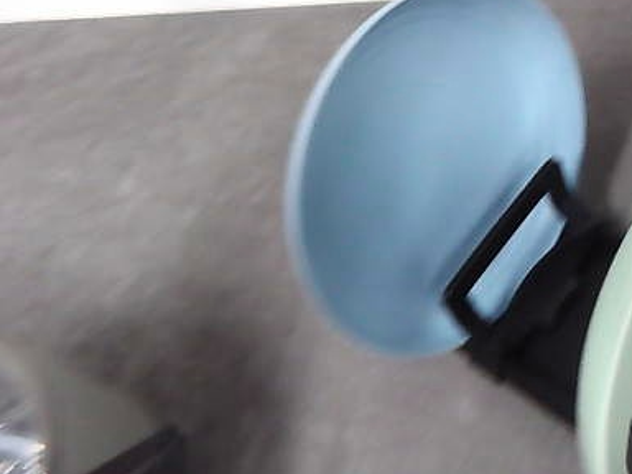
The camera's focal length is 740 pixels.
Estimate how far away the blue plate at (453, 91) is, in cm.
38.1
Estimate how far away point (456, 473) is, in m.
0.432
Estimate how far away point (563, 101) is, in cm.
43.2
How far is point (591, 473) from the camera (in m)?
0.278
